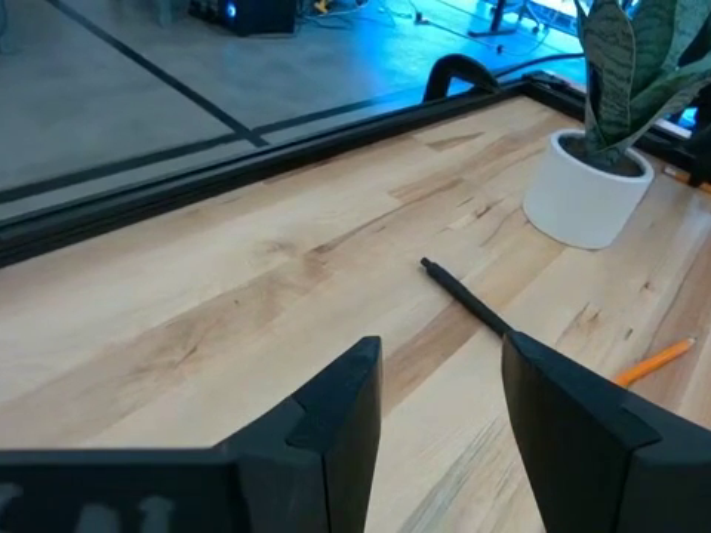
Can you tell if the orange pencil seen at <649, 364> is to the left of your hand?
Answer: No.
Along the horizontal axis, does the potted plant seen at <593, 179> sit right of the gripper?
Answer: Yes.
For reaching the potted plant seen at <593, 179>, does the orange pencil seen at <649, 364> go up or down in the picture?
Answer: Up.
